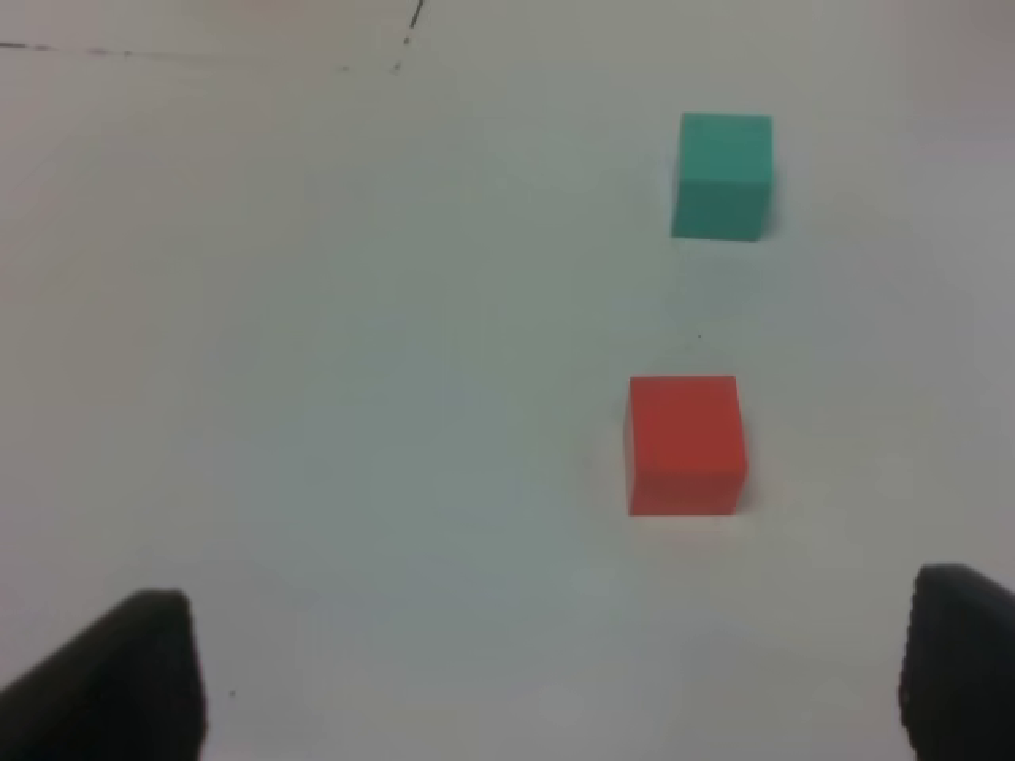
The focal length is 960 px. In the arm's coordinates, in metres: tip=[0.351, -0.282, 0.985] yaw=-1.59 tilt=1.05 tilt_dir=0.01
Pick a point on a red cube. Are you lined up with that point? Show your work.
Red cube: at (684, 443)
Where the gripper would land if it went straight down: below the picture
Error right in the picture: about 0.063 m
Error up in the picture: about 0.148 m
Picture right, in the arm's axes = (cos(yaw), sin(yaw)) = (cos(-1.59), sin(-1.59)) = (-0.019, -1.000)
Picture up, in the arm's axes = (-sin(yaw), cos(yaw)) = (1.000, -0.019)
Move = error right * picture right + error up * picture up = 0.063 * (-0.019, -1.000) + 0.148 * (1.000, -0.019) = (0.147, -0.066) m
Goal = tip + move = (0.351, -0.282) + (0.147, -0.066) = (0.498, -0.348) m
Length of the move = sqrt(0.147^2 + (-0.066)^2) = 0.161 m
Lined up (within 0.02 m)? 0.161 >= 0.02, so no
